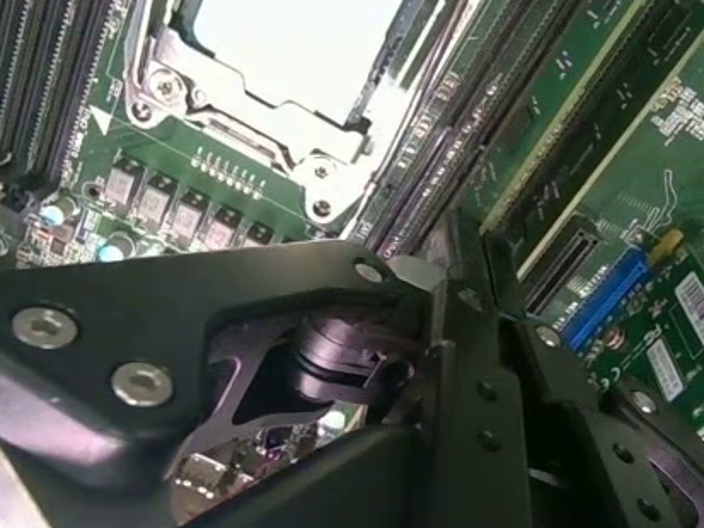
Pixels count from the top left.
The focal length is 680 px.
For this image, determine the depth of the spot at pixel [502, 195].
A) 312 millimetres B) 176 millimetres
B
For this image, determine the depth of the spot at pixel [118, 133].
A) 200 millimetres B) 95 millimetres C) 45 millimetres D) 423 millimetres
A
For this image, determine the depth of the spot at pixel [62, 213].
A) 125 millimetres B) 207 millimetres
B
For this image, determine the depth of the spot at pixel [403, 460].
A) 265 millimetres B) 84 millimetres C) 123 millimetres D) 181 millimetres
B
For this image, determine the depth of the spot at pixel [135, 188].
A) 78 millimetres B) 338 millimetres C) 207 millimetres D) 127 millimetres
C
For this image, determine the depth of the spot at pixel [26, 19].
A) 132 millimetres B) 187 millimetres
B
